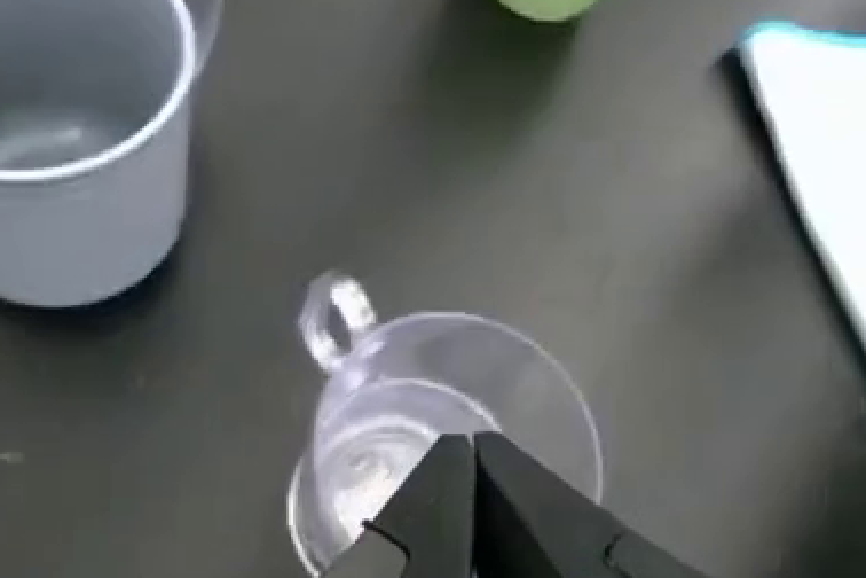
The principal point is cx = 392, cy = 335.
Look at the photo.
- Using camera axes x right, y down, z forward, what displacement in centimeters would take the gripper's fingertips to the handle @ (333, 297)?
= (-3.7, -3.1, 18.6)
